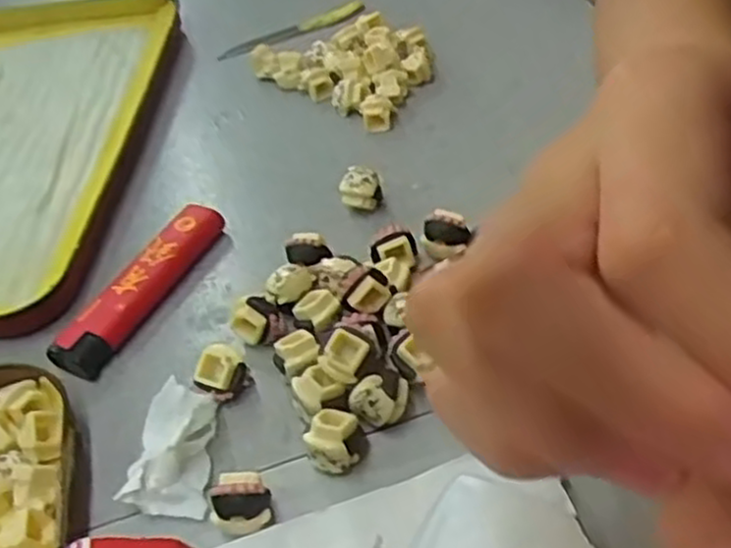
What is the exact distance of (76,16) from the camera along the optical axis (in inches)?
16.94

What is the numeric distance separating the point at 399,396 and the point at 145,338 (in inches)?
3.83

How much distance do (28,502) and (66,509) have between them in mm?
10

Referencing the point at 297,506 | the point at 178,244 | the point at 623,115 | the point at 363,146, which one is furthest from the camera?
the point at 363,146

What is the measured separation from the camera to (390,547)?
0.203 m

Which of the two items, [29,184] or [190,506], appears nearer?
[190,506]

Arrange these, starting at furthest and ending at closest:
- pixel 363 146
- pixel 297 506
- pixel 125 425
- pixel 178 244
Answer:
pixel 363 146, pixel 178 244, pixel 125 425, pixel 297 506

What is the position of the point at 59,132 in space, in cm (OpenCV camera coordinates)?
(-14.3, -6.6, 36.5)

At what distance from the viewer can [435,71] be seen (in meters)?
0.355

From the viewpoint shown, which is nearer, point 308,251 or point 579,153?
point 579,153

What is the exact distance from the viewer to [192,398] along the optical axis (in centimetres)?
24.7

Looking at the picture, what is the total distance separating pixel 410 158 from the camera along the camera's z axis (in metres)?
0.319

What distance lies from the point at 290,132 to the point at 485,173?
0.092 m

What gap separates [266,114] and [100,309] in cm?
13.3

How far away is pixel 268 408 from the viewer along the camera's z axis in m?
0.242

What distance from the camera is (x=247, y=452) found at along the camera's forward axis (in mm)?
234

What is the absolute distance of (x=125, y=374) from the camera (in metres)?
0.261

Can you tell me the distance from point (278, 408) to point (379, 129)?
142mm

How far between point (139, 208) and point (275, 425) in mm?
128

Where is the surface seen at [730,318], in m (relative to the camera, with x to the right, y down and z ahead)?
(0.048, 0.006, 0.103)

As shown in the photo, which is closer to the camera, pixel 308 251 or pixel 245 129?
pixel 308 251

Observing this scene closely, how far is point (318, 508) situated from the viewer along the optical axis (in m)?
0.215

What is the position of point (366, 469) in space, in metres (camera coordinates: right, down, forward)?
(0.000, 0.055, 0.222)
